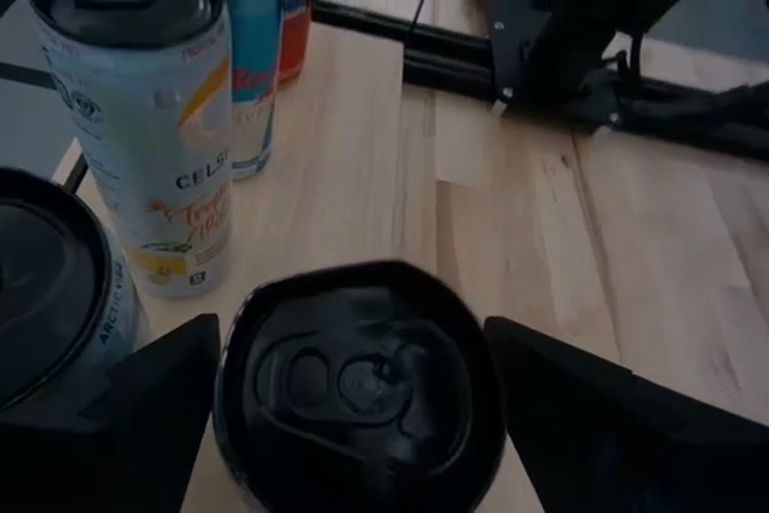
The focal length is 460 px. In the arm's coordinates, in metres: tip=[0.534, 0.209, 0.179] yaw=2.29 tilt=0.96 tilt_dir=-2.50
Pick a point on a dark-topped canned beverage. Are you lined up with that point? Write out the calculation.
Dark-topped canned beverage: at (355, 385)
Going straight down, the gripper lands at: (364, 341)
Gap right in the image ≈ -0.005 m
Gap up in the image ≈ -0.014 m
Image right, in the arm's axes = (cos(yaw), sin(yaw)) = (cos(2.29), sin(2.29)) = (-0.659, 0.752)
Image up, in the arm's axes = (-sin(yaw), cos(yaw)) = (-0.752, -0.659)
Move = gap right × image right + gap up × image up = -0.005 × (-0.659, 0.752) + (-0.014) × (-0.752, -0.659) = (0.014, 0.005) m
New position = tip + move = (0.534, 0.209) + (0.014, 0.005) = (0.548, 0.214) m
Length of the move = √(0.014² + 0.005²) = 0.015 m
Lined up (within 0.02 m)? 0.015 < 0.02, so yes
